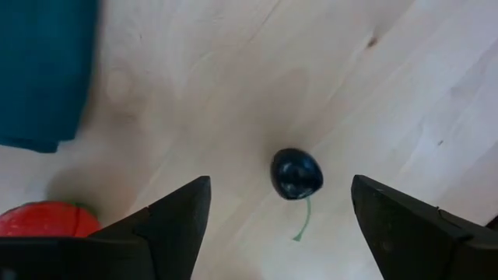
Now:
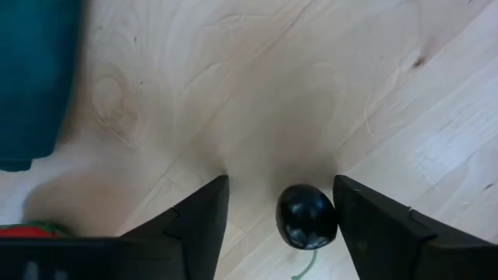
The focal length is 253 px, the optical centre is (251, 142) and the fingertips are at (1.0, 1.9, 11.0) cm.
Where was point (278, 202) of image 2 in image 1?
[270, 164]
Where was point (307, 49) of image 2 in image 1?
[280, 39]
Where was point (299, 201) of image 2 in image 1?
[289, 160]
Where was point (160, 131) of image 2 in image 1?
[164, 114]
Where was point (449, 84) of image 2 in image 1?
[397, 59]
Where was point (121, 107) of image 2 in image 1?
[131, 95]
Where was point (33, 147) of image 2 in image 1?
[58, 131]
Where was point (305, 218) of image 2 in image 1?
[292, 173]
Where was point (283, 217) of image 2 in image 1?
[277, 176]
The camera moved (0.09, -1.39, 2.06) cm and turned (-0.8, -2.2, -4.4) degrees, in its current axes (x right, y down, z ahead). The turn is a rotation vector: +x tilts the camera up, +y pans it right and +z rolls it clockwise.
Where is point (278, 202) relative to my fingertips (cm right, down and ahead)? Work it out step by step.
Same point in image 1: (270, 164)
Lens distortion: small
With the camera's turn undone = (270, 164) rotated by (0.8, 2.2, 4.4) degrees = (278, 162)
Parallax in y = 162 - 202 = -40 px
Pixels from centre = 162 - 142 = 20 px
Depth = (focal length * move down - pixels from centre * move ahead) / parallax = (253 * (-1.39) - 20 * 2.06) / (-40) = (-351.67 - 41.2) / (-40) = -392.87 / (-40) = 9.8 cm
Right of the camera = (x - centre x) * depth / focal length = (278 - 251) * 9.8 / 253 = 1.0 cm
Down from the camera = (y - centre y) * depth / focal length = (202 - 142) * 9.8 / 253 = 2.3 cm
From the fingertips = (right, down, depth) - fingertips = (1.0, 2.3, 9.8) - (1.0, 1.9, 11.0) = (0.0, 0.4, -1.2) cm
Between the fingers? yes
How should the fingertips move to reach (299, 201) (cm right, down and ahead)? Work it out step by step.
Same point in image 1: (289, 160)
Lens distortion: small
With the camera's turn undone = (289, 160) rotated by (0.8, 2.2, 4.4) degrees = (298, 160)
Parallax in y = 160 - 201 = -41 px
Pixels from centre = 160 - 142 = 18 px
Depth = (focal length * move down - pixels from centre * move ahead) / parallax = (253 * (-1.39) - 18 * 2.06) / (-41) = (-351.67 - 37.08) / (-41) = -388.75 / (-41) = 9.5 cm
Right of the camera = (x - centre x) * depth / focal length = (299 - 251) * 9.5 / 253 = 1.8 cm
Down from the camera = (y - centre y) * depth / focal length = (201 - 142) * 9.5 / 253 = 2.2 cm
From the fingertips = (right, down, depth) - fingertips = (1.8, 2.2, 9.5) - (1.0, 1.9, 11.0) = (0.8, 0.3, -1.5) cm
Between the fingers? yes
